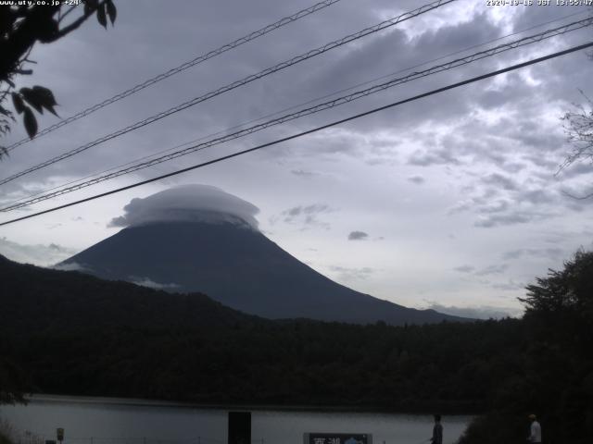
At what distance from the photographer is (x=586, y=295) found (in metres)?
20.6

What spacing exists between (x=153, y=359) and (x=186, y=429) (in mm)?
30933

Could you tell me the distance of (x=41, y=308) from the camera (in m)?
79.6

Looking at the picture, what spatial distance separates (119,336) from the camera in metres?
71.2

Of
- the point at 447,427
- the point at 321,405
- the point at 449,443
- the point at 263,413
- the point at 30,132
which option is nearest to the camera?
the point at 30,132

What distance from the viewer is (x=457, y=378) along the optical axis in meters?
58.8

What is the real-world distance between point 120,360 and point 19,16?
70.0 m

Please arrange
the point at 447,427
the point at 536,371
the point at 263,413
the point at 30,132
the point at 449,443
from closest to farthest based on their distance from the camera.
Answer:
the point at 30,132 → the point at 536,371 → the point at 449,443 → the point at 447,427 → the point at 263,413

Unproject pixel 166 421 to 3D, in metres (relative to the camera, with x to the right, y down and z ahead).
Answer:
(-8.18, 12.54, 45.91)

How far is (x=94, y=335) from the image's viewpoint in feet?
234

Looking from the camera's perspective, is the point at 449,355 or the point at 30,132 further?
the point at 449,355

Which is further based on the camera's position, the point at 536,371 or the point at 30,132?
the point at 536,371

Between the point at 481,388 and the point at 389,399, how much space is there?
27.7ft

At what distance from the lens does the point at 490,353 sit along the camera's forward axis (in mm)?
58250

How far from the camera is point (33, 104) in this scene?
3.54 m

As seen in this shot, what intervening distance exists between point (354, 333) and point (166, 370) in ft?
63.3

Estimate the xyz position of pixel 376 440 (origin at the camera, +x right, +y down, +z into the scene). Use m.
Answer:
(3.74, 10.23, 34.12)

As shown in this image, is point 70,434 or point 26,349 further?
point 26,349

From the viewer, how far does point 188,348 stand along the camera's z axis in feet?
233

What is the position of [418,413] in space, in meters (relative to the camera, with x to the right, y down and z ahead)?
(9.49, 14.97, 56.91)

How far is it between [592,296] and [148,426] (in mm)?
29093

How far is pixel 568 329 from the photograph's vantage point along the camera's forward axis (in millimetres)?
22438

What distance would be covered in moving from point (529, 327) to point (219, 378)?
4887 cm
